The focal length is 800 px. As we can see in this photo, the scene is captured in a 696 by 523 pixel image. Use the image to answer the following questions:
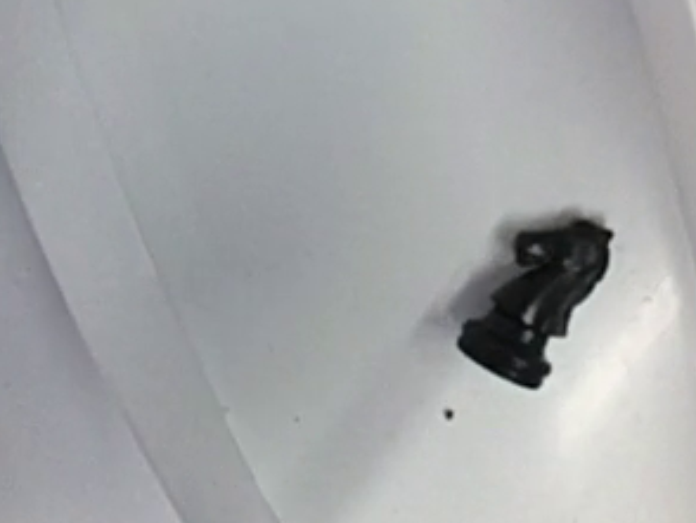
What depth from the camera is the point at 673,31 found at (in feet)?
0.356

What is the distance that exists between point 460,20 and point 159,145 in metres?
0.059

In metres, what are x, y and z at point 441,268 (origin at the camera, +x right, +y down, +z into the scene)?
(0.017, 0.001, 0.145)

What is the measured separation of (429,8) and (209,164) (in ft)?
0.159

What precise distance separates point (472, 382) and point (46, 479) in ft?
0.333

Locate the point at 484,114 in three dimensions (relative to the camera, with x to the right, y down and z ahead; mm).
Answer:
(23, -25, 135)

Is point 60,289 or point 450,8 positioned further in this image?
point 60,289

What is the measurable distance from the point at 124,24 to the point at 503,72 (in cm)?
6.9

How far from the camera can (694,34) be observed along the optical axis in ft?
0.308

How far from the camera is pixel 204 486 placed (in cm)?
16.3

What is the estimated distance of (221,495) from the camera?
0.537ft

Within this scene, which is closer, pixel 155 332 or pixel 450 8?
pixel 450 8

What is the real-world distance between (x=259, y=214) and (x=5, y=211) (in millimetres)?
55

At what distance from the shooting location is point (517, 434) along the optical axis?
0.154 meters

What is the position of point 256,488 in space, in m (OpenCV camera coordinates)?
(-0.020, 0.048, 0.165)

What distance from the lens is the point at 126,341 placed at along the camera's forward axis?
0.158m

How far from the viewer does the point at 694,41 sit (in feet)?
0.311

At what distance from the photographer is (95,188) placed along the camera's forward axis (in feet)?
0.487

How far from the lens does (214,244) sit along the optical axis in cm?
14.9

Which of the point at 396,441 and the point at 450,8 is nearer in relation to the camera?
the point at 450,8
